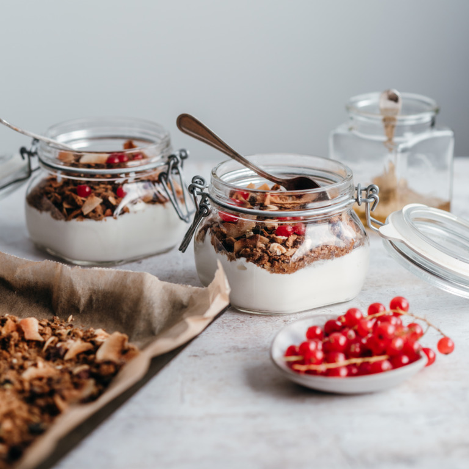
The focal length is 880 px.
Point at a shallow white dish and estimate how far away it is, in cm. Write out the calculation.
Pixel: (334, 383)
Edges: (272, 345), (400, 383)
Size in the image = sqrt((400 - 272)**2 + (383 - 345)**2) = 134 px
True size ~ 6.9 cm
Depth = focal length * true size / size in the image = 880 * 6.9 / 134 = 45.3 cm
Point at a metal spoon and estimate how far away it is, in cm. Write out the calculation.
Pixel: (223, 147)
Edges: (177, 120), (316, 187)
Size in the image = sqrt((316 - 177)**2 + (187 - 120)**2) = 154 px
True size ~ 9.9 cm
Depth = focal length * true size / size in the image = 880 * 9.9 / 154 = 56.6 cm
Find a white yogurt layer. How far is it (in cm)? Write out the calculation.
Pixel: (286, 285)
Edges: (199, 278), (363, 284)
Size in the image = sqrt((363 - 199)**2 + (284 - 278)**2) = 164 px
True size ~ 9.9 cm
Depth = focal length * true size / size in the image = 880 * 9.9 / 164 = 53.1 cm
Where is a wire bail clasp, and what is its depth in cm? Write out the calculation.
Pixel: (199, 208)
Edges: (184, 251), (203, 178)
Size in the image = sqrt((203 - 184)**2 + (251 - 178)**2) = 75 px
True size ~ 4.9 cm
Depth = focal length * true size / size in the image = 880 * 4.9 / 75 = 57.5 cm
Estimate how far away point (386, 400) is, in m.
0.458
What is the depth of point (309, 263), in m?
0.525
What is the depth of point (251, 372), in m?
0.483
